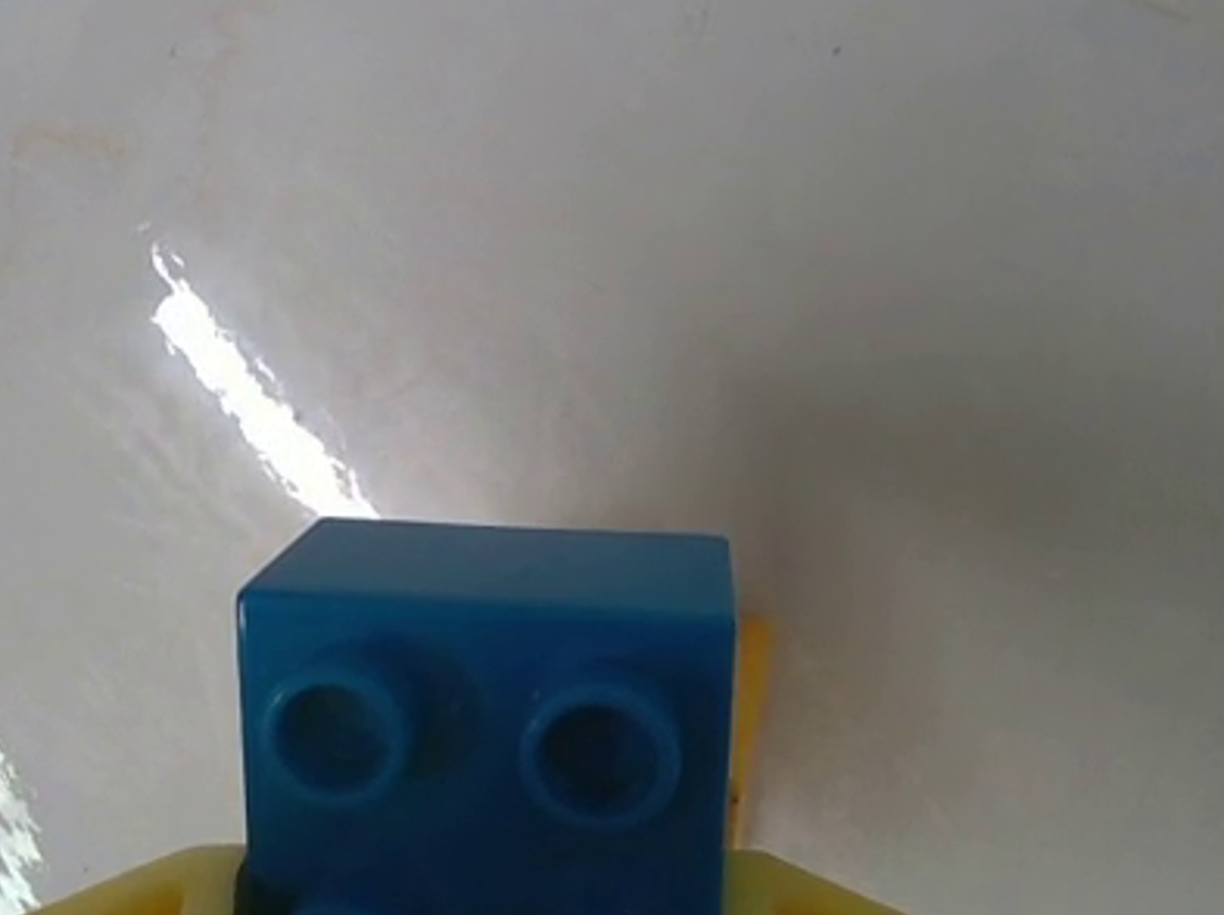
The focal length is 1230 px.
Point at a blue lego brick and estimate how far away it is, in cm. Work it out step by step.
Position in the image: (487, 714)
Endpoints: (243, 871), (720, 883)
Apparent size = √((720 − 243)² + (883 − 871)²) = 477 px
True size ≈ 3.1 cm
Distance from the camera = focal length × true size ÷ apparent size = 1230 × 3.1 ÷ 477 = 8.0 cm
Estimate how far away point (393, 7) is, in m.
0.128
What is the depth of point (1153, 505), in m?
0.116
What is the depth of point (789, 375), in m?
0.124
